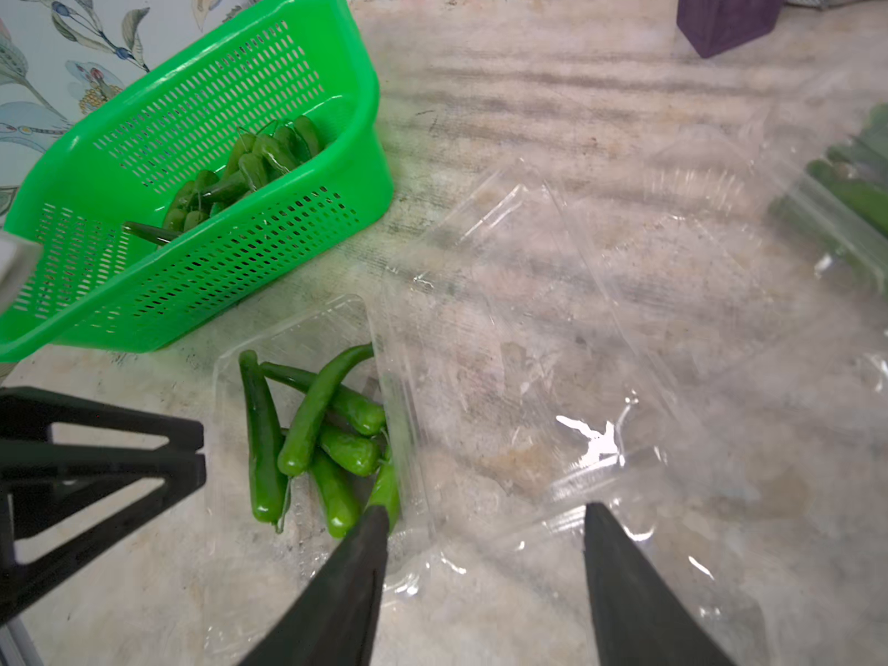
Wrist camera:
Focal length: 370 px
Measured left/right from the fingertips, the dark purple cube located at column 720, row 24 sits 19 cm right.
The Euclidean distance from the gripper fingertips to the green basket located at column 117, row 294 is 33 cm.
In the wrist view, the vertical jog that puts the tool tip in line with the dark purple cube located at column 720, row 24 is 15 cm up.
Only counting the approach direction, the dark purple cube located at column 720, row 24 is forward of the fingertip plane by 31 cm.
